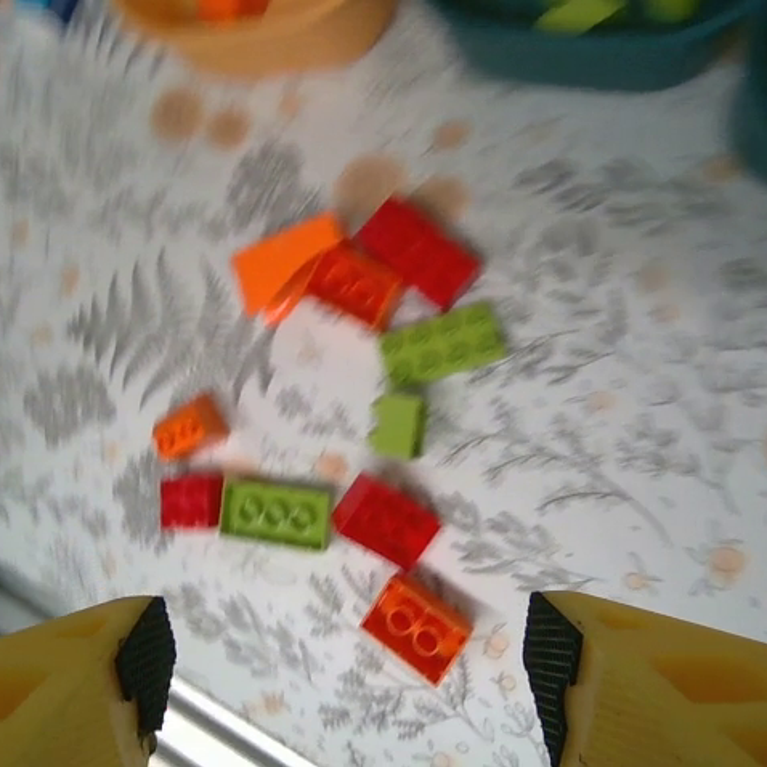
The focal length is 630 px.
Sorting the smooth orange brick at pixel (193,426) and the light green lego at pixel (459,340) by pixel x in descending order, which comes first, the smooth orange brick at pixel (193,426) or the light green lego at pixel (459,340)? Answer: The light green lego.
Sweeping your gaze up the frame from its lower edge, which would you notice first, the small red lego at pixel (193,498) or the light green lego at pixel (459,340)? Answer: The small red lego.
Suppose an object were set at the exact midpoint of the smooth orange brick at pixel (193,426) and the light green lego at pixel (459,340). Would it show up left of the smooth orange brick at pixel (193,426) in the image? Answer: No.
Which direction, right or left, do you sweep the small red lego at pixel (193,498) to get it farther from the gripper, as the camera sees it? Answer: Left.
